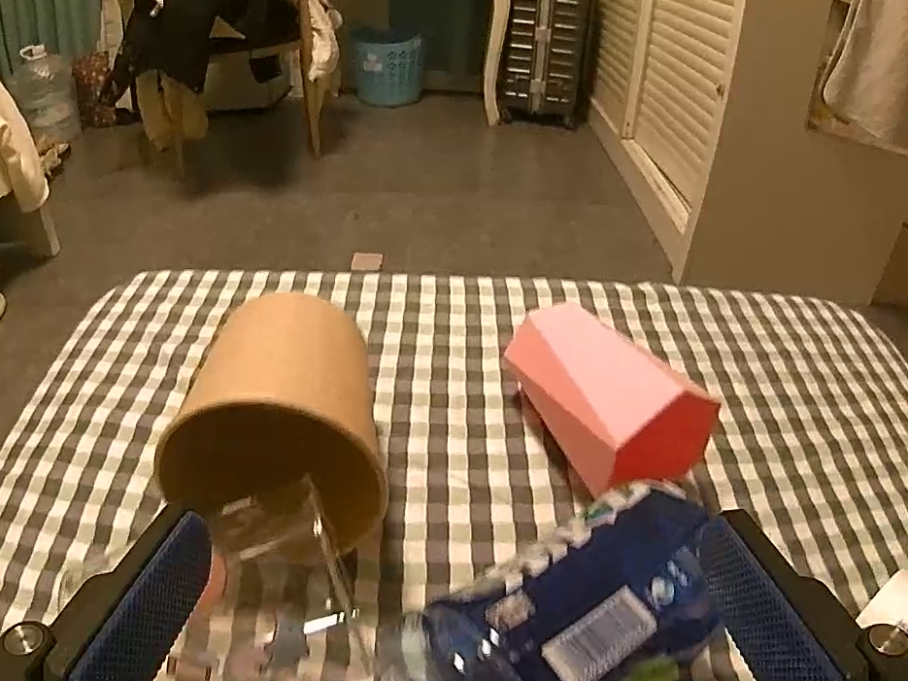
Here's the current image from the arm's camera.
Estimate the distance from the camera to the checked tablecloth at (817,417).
About 314 millimeters
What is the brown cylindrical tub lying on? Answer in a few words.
On a checked cloth
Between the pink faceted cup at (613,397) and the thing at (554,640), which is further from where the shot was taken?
The pink faceted cup
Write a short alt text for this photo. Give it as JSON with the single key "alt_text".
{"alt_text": "A gripper over a checked cloth with a brown cylindrical tub on its side, a pink faceted object and a blue packet, with a room behind."}
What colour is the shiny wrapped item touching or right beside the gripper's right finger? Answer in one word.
Blue
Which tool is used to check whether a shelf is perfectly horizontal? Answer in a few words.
A spirit level
